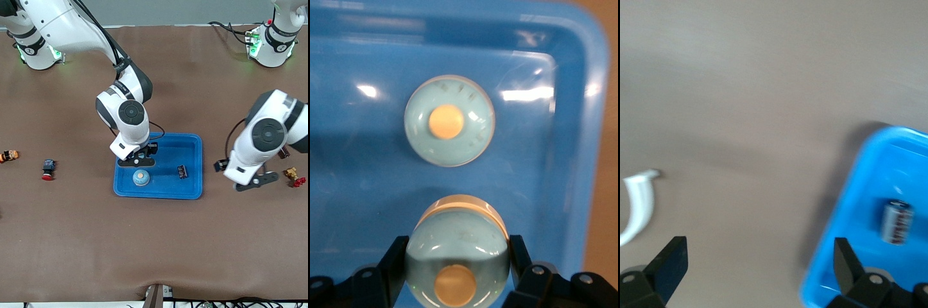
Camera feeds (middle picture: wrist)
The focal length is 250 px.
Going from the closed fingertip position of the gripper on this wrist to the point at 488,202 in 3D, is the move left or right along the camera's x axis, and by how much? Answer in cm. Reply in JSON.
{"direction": "right", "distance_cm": 2.3}

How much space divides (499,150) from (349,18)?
0.135m

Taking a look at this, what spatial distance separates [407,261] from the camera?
5.22 inches

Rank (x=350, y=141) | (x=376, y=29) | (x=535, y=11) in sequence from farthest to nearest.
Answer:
(x=350, y=141)
(x=376, y=29)
(x=535, y=11)

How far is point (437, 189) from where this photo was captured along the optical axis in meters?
0.197

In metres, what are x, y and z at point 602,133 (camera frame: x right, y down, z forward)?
(0.110, -0.016, 0.190)

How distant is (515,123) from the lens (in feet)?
0.616

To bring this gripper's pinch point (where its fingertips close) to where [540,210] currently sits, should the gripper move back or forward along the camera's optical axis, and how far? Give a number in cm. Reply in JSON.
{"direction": "forward", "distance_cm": 3.2}

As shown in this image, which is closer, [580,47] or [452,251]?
[452,251]

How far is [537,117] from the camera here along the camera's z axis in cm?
18.6

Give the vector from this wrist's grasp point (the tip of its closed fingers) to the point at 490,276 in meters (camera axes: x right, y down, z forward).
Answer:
(0.017, 0.001, -0.040)

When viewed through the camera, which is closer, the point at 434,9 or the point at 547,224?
the point at 434,9

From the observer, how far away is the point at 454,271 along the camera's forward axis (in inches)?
4.61

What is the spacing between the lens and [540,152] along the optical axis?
0.623 feet

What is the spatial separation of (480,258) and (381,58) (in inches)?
6.01

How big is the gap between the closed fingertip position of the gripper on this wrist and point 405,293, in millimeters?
85

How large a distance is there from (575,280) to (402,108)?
154 millimetres

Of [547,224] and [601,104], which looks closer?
[601,104]

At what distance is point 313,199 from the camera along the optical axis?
201 mm

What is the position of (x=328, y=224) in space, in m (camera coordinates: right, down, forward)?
(-0.109, 0.057, 0.203)

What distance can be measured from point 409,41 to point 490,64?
0.061 metres

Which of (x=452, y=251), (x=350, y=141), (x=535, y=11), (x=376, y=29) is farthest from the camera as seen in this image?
(x=350, y=141)

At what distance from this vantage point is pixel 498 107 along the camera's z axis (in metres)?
0.186

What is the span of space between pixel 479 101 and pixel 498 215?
0.240ft

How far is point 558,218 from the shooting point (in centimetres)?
17.9

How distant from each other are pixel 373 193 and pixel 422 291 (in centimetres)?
9.6

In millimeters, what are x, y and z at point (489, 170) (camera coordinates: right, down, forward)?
(20, 13, 194)
